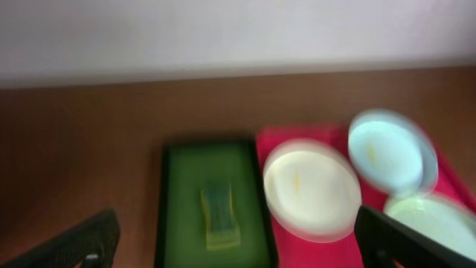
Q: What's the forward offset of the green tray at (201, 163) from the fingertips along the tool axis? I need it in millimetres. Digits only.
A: 348
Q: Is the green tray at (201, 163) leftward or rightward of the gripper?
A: left
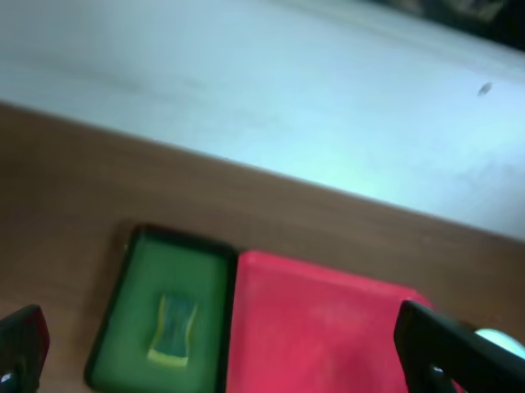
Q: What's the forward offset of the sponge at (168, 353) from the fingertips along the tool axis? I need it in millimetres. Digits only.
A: 279
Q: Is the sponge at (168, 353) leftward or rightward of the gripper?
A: left
